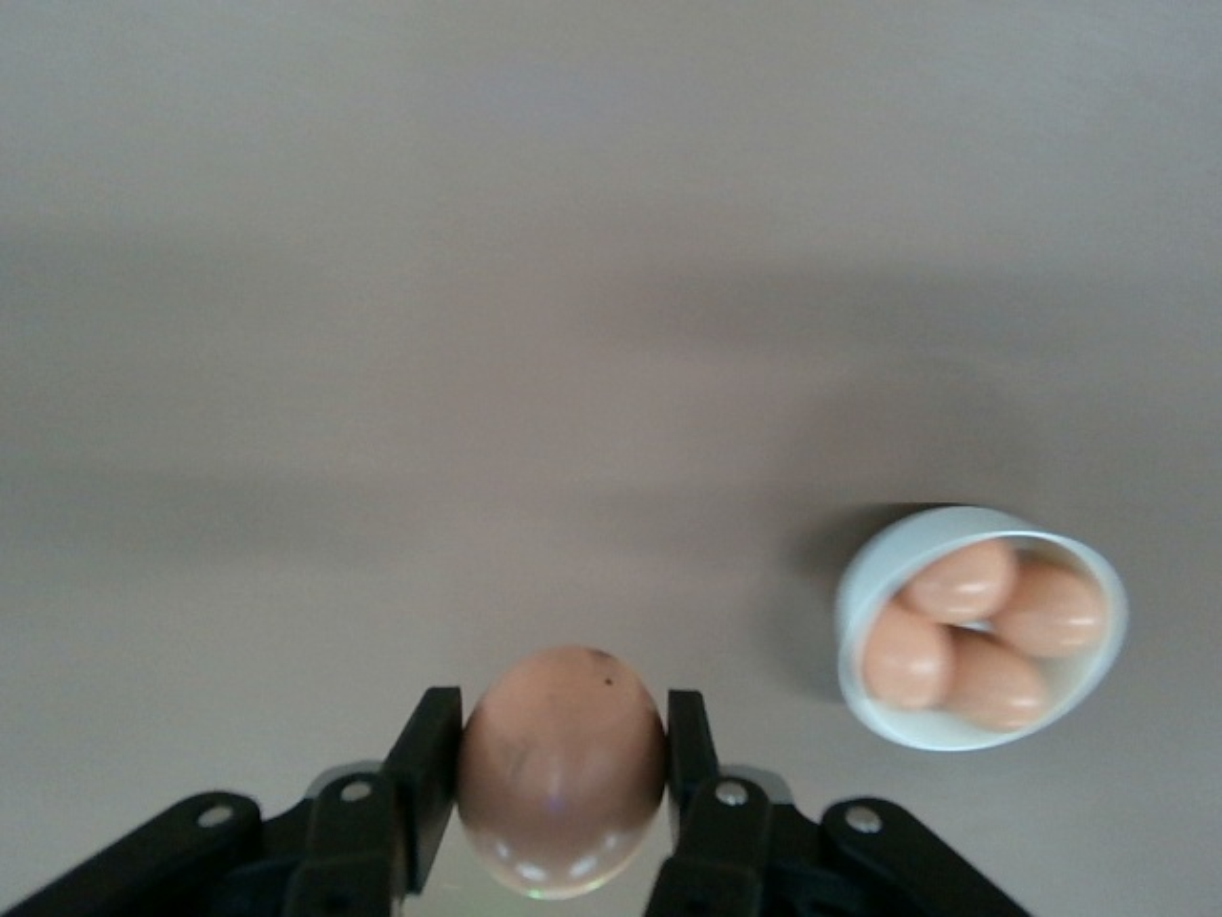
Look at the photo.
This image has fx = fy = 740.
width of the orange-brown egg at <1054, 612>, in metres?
0.040 metres
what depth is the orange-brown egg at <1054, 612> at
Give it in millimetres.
310 millimetres
